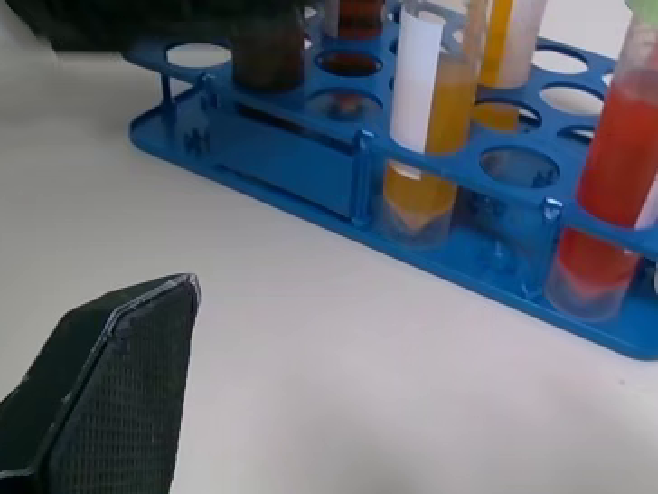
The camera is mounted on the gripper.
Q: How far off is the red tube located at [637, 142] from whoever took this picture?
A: About 8.0 inches
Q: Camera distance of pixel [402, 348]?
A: About 9.1 inches
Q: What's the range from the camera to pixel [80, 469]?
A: About 2.6 inches
